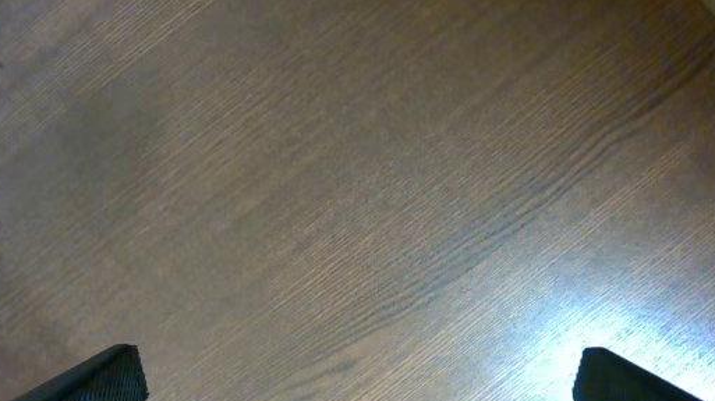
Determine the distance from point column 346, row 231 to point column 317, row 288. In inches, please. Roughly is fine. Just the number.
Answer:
2
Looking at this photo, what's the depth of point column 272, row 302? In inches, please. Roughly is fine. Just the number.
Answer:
13
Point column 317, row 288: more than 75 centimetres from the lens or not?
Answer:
No
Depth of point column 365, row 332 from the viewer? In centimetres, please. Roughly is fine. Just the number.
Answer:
32
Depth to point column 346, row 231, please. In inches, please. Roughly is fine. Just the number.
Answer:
13
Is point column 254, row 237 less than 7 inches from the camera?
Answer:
No
